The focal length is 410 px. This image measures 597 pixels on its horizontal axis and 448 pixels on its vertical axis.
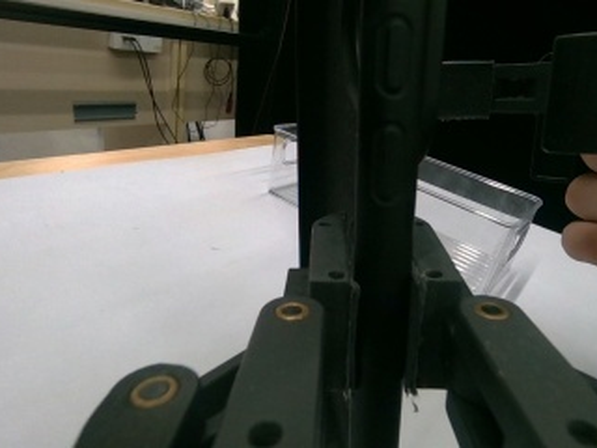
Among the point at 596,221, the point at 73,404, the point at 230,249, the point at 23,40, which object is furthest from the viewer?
the point at 23,40

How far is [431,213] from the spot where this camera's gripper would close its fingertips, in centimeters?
24.0

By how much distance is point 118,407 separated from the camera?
0.179 ft

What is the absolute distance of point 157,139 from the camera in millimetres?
1656

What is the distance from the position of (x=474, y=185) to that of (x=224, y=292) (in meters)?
0.258

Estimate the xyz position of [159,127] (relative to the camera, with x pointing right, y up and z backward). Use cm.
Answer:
(-54.1, 37.7, -163.0)

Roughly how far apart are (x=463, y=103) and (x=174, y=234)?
0.254 m

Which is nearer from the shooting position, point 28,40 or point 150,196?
point 150,196

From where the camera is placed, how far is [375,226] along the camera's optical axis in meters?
0.076

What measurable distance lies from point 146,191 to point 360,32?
376mm

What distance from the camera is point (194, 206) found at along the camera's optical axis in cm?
39.5

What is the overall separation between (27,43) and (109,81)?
0.814ft

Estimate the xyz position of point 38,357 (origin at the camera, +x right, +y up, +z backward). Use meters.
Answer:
(-0.132, -0.068, -0.215)

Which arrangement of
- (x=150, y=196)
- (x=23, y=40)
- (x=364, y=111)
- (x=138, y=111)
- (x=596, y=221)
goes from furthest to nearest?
1. (x=138, y=111)
2. (x=23, y=40)
3. (x=150, y=196)
4. (x=596, y=221)
5. (x=364, y=111)

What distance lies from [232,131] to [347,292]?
6.144 ft

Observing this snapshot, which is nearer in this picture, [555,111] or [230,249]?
[555,111]

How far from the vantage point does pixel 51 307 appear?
24.9 cm

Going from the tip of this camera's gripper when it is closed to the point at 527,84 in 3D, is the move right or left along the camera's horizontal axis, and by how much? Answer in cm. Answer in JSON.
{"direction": "right", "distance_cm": 7.6}

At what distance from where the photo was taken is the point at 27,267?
27.8 centimetres

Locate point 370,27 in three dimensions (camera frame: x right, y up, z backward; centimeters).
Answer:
(1.2, 3.2, -6.5)

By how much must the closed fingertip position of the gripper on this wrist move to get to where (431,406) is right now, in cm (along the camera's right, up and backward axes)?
(5.7, -9.4, -10.8)

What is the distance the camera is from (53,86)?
1328mm

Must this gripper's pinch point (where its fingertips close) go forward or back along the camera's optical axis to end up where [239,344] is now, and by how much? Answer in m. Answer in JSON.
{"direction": "forward", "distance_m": 0.130}

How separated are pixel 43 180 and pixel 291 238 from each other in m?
0.239

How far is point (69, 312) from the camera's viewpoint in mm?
246

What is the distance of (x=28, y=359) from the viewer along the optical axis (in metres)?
0.214

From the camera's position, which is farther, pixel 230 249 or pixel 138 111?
pixel 138 111
